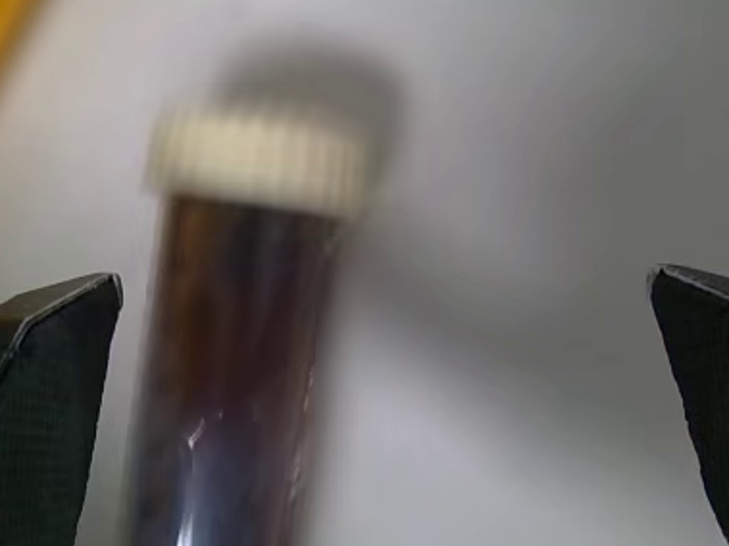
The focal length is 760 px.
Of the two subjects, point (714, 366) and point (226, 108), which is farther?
point (226, 108)

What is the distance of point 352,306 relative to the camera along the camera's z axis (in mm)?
135

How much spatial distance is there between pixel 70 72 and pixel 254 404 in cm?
7.2

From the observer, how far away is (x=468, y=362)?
13.2cm

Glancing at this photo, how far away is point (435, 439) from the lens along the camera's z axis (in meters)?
0.13

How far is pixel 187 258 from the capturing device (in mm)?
117

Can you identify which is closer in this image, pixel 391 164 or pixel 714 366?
pixel 714 366

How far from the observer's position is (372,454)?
0.440 feet

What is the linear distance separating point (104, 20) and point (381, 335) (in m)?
0.08

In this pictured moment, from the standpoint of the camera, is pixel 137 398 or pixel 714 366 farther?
pixel 137 398

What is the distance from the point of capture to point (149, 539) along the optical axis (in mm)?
121

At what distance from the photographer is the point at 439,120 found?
0.443 feet

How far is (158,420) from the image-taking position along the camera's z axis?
0.12 meters

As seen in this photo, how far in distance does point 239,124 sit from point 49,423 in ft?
0.19

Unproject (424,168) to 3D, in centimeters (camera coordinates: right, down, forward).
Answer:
(1.0, -1.9, 13.5)

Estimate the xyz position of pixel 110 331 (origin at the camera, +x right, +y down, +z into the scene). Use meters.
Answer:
(-0.032, 0.007, 0.095)

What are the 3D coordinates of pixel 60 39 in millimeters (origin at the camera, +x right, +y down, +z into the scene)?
(-57, -44, 137)

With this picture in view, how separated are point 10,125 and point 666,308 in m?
0.12

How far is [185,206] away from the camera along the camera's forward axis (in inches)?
4.57

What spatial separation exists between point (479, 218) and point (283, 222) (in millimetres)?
37

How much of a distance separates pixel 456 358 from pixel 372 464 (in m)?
0.02
